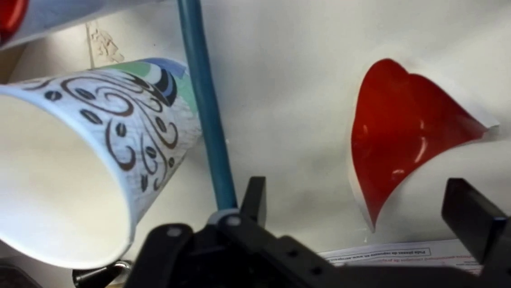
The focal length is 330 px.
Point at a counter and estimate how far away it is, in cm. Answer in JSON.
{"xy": [290, 104], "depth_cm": 22.1}
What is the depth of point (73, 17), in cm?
12.9
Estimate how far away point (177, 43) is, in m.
0.214
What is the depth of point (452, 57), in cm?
18.9
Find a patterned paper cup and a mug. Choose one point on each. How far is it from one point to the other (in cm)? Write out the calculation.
Patterned paper cup: at (103, 122), depth: about 12.9 cm
Mug: at (134, 121), depth: about 14.4 cm
Gap in the image plane: about 0.5 cm
Depth gap = 14.4 - 12.9 = 1.5 cm
Total distance = sqrt(gap in the image plane^2 + depth gap^2) = sqrt(0.5^2 + 1.5^2) = 1.6 cm
